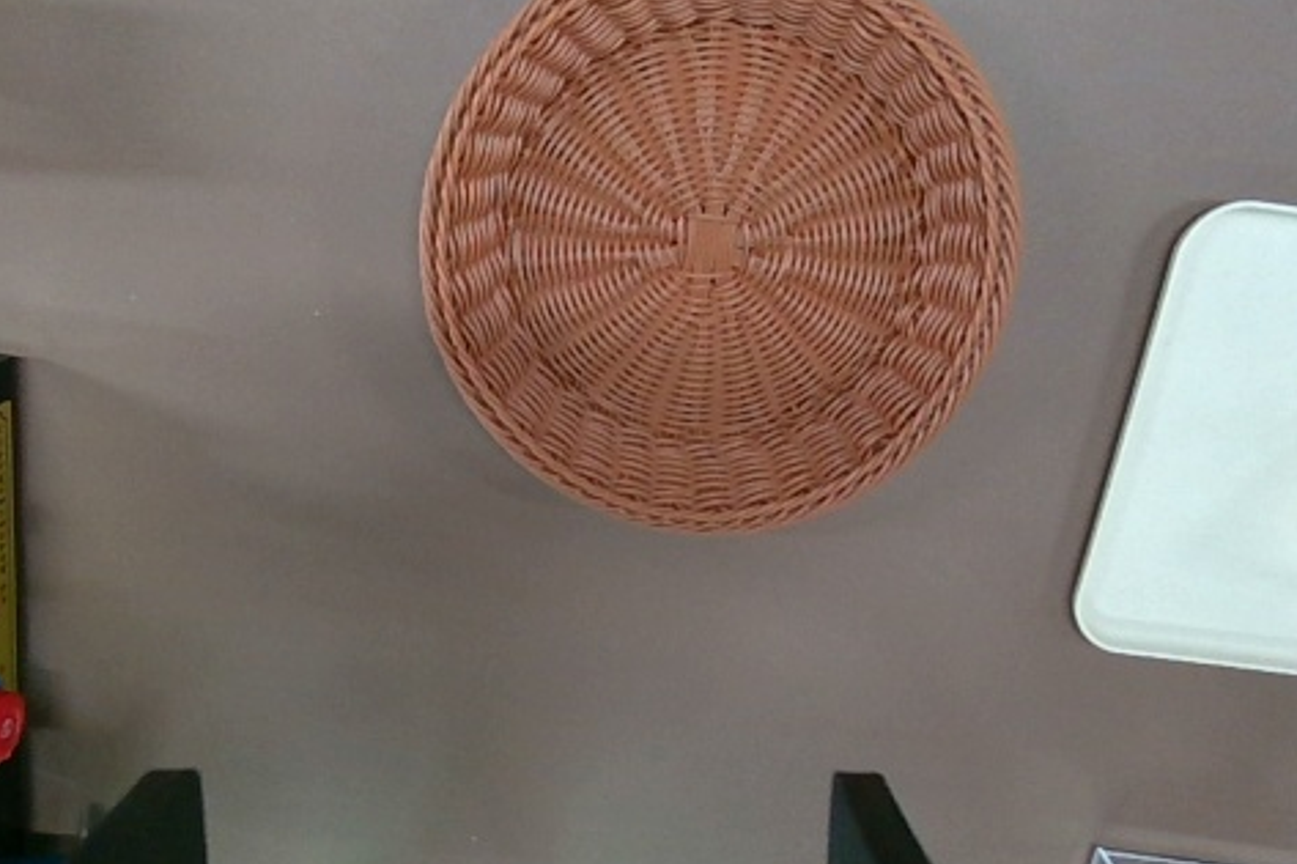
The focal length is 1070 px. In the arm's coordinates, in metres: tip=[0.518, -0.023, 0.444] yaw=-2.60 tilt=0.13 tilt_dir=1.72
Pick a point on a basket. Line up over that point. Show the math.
Basket: pixel (717, 226)
Going straight down, the gripper lands at: (616, 321)
Error right in the image ≈ 0.053 m
Error up in the image ≈ 0.050 m
Image right, in the arm's axes = (cos(yaw), sin(yaw)) = (cos(-2.60), sin(-2.60)) = (-0.857, -0.516)
Image up, in the arm's axes = (-sin(yaw), cos(yaw)) = (0.516, -0.857)
Move = error right × image right + error up × image up = 0.053 × (-0.857, -0.516) + 0.050 × (0.516, -0.857) = (-0.020, -0.070) m
Target = tip + move = (0.518, -0.023) + (-0.020, -0.070) = (0.498, -0.093) m
Distance to move = √((-0.020)² + (-0.070)²) = 0.073 m
Lined up before the move (within 0.02 m)? 0.073 ≥ 0.02, so no
